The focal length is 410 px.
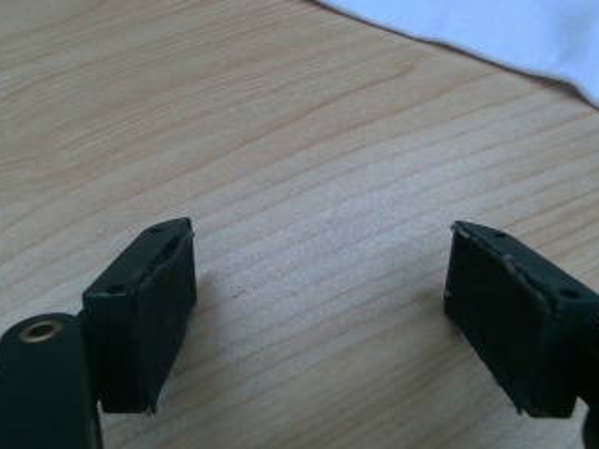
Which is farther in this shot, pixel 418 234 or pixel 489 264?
pixel 418 234

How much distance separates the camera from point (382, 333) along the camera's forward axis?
0.101 metres

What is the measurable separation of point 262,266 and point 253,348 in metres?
0.022

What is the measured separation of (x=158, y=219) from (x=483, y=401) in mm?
94

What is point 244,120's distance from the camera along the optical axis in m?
0.134

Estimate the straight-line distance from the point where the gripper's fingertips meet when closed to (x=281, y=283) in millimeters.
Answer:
15

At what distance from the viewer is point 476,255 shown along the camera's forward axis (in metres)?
0.076

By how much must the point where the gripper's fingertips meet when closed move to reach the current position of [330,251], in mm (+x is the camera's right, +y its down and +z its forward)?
(3, 1, -2)

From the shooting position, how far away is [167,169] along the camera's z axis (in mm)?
122

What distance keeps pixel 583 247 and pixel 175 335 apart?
0.364 ft

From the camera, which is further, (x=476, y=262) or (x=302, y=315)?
(x=302, y=315)

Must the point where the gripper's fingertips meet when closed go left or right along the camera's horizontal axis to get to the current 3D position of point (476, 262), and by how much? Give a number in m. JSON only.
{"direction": "right", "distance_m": 0.027}

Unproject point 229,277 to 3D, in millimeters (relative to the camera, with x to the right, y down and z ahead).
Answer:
(-19, 14, 106)

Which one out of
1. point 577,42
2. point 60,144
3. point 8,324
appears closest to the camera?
point 8,324

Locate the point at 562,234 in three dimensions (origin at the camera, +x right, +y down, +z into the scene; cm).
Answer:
(7.4, 0.3, 11.7)

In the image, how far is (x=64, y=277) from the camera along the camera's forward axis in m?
0.104

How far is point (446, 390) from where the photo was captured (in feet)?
0.311

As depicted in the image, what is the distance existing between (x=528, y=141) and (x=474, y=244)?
3.04 inches

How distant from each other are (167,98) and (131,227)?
5.1cm

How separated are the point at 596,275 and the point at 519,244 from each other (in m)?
0.054

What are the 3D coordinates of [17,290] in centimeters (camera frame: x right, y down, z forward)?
(-7.3, 1.7, 10.1)

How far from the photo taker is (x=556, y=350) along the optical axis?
0.195ft

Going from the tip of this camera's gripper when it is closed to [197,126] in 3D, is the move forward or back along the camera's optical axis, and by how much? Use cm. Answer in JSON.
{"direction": "forward", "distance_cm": 1.9}

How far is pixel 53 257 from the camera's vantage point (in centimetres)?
10.6

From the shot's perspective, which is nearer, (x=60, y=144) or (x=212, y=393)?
(x=212, y=393)

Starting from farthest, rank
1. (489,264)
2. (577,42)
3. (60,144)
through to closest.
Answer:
(577,42)
(60,144)
(489,264)

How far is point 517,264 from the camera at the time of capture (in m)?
0.067
